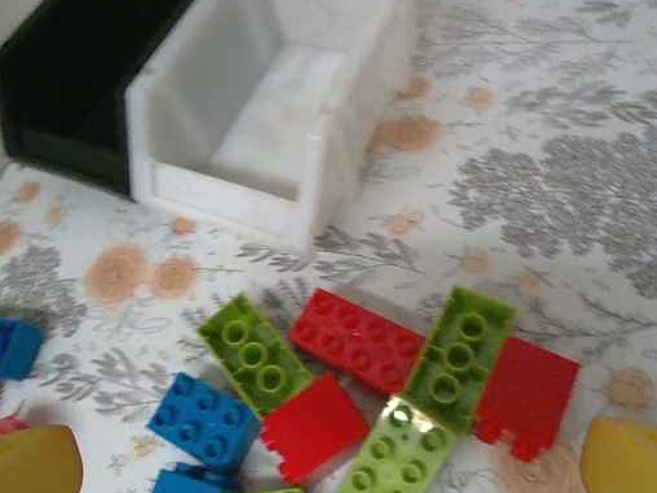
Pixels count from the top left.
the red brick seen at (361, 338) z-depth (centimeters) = 25
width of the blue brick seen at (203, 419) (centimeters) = 3
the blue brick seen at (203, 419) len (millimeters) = 50
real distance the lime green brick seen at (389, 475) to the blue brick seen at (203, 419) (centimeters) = 9
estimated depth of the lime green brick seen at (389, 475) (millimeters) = 214
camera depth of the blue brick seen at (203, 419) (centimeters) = 24
